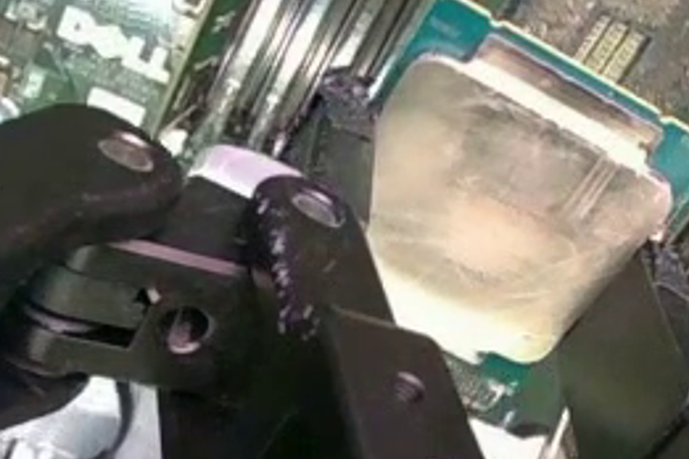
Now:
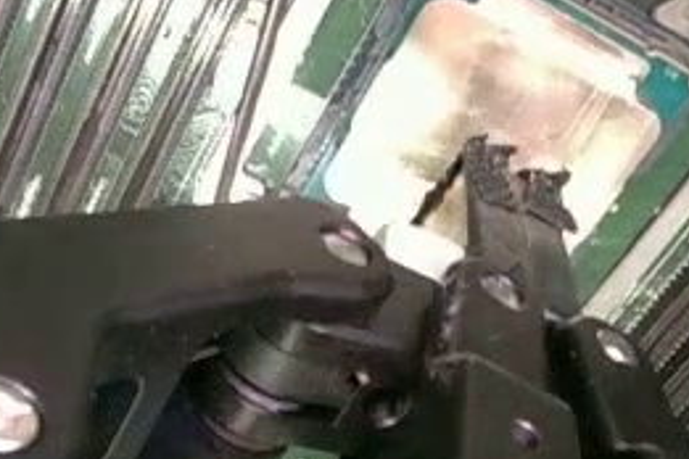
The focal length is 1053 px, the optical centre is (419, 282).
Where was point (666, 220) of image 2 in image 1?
out of view
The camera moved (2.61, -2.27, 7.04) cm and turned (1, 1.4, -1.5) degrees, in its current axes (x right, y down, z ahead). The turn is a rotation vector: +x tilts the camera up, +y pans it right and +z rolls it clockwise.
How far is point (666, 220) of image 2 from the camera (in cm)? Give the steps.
In image 1: out of view, so can't triangulate
Estimated depth ≈ 18.0 cm
